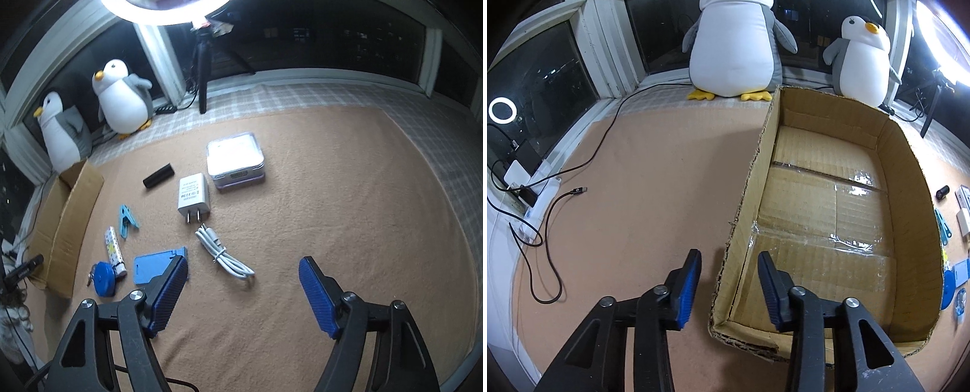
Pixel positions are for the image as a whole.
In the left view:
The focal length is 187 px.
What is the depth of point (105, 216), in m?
0.261
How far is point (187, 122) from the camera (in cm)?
34.9
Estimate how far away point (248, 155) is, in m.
0.231
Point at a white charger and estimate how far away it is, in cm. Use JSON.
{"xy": [193, 195], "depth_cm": 21.5}
